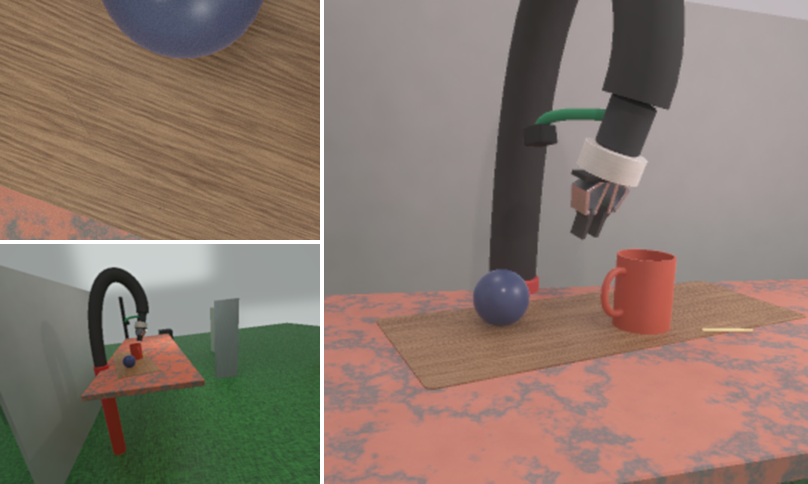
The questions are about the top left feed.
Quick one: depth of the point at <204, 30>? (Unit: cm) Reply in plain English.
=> The z-distance from the camera to the point at <204, 30> is 16.9 cm.
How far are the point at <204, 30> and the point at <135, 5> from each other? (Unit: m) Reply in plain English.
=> The Euclidean distance from the point at <204, 30> to the point at <135, 5> measures 0.027 m.
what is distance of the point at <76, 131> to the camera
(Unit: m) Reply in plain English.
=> In camera coordinates, the point at <76, 131> has a depth of 0.249 m.
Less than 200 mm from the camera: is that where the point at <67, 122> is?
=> no
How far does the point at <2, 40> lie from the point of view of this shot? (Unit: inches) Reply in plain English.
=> The point at <2, 40> has a depth from the camera of 9.8 in.
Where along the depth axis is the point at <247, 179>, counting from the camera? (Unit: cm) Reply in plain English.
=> From where the picture was taken, the point at <247, 179> is about 23.6 cm away.
